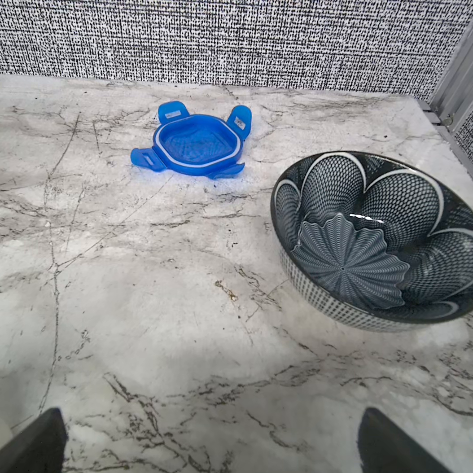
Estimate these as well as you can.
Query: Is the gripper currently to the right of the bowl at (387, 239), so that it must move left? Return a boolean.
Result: False
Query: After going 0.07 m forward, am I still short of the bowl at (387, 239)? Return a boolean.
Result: True
